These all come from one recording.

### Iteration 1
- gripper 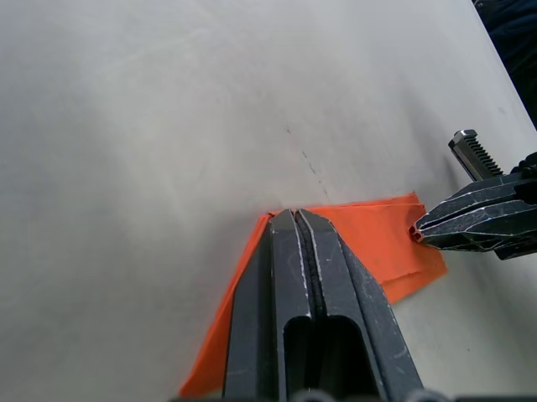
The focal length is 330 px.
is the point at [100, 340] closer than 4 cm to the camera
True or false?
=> false
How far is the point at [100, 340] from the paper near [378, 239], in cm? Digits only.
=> 9.6

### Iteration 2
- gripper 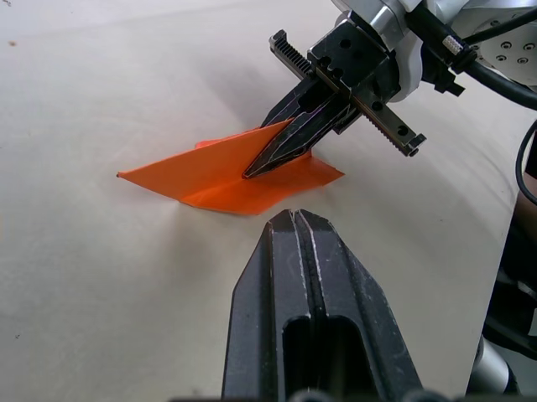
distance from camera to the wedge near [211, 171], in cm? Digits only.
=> 17.4

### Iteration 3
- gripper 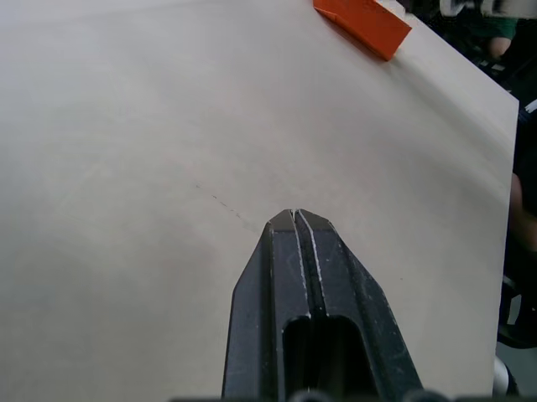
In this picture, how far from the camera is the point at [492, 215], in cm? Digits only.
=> 30.7
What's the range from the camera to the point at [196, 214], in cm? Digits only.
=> 16.1
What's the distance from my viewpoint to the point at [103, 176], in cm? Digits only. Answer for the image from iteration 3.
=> 15.5
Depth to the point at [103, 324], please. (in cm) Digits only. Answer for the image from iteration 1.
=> 7.3
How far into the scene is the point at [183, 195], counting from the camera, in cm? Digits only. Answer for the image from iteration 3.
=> 16.5
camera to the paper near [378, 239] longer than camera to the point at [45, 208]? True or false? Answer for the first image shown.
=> true
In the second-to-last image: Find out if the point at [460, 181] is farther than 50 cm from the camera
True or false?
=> false
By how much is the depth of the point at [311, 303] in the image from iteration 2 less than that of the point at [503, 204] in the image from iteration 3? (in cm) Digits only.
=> 27.1
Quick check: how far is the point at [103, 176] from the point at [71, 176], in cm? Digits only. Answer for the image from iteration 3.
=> 1.3
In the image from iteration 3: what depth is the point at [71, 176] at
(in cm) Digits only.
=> 14.9
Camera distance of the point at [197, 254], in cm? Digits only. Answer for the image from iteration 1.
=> 8.6
